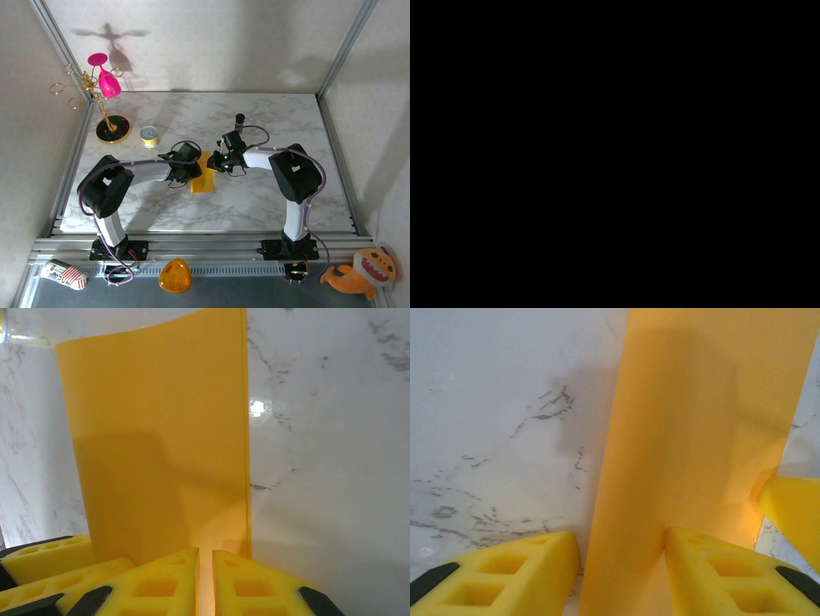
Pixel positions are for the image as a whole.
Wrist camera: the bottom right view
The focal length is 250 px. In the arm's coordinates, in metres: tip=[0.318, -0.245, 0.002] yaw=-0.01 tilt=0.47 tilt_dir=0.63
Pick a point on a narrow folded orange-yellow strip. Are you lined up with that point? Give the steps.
Narrow folded orange-yellow strip: at (698, 436)
Going straight down, the gripper lands at: (616, 539)
Error right in the image ≈ 0.032 m
Error up in the image ≈ 0.038 m
Image right, in the arm's axes = (cos(yaw), sin(yaw)) = (cos(-0.01), sin(-0.01)) = (1.000, -0.010)
Image up, in the arm's axes = (-sin(yaw), cos(yaw)) = (0.010, 1.000)
Move = error right × image right + error up × image up = 0.032 × (1.000, -0.010) + 0.038 × (0.010, 1.000) = (0.032, 0.038) m
Target = tip + move = (0.318, -0.245) + (0.032, 0.038) = (0.350, -0.207) m
Distance to move = √(0.032² + 0.038²) = 0.050 m
Lined up (within 0.02 m)? 0.050 ≥ 0.02, so no
